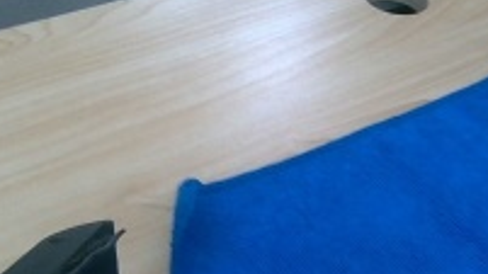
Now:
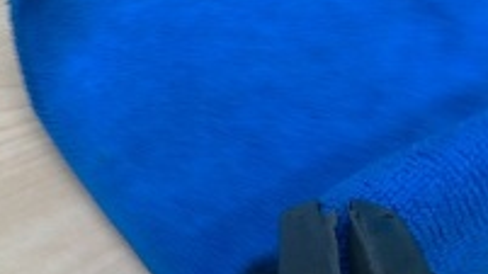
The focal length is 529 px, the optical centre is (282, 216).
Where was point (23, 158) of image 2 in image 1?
out of view
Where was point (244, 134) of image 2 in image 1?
out of view
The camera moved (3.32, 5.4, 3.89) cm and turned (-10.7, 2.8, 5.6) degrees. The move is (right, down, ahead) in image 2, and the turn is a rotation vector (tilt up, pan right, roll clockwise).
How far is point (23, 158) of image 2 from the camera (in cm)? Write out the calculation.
Same point in image 1: out of view, so can't triangulate
Depth by eye ≈ 17.1 cm
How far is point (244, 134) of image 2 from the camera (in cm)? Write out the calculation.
Same point in image 1: out of view, so can't triangulate
Depth by eye ≈ 17.6 cm
